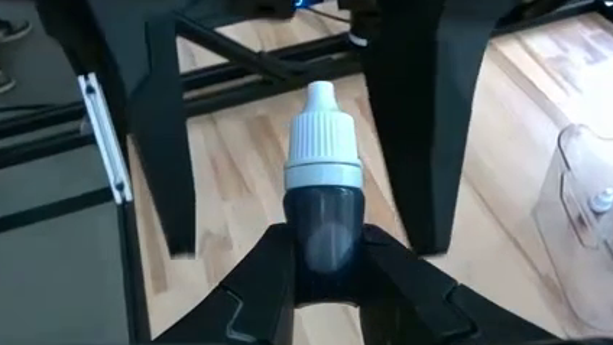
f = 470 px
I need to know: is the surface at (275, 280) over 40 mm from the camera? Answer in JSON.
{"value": true}

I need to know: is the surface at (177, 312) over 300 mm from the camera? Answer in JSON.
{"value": true}

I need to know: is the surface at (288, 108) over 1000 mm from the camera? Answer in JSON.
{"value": false}

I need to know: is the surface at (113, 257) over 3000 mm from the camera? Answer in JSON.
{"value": false}

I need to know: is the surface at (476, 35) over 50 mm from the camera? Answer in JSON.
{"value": true}

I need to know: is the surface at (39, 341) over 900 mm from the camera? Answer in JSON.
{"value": true}

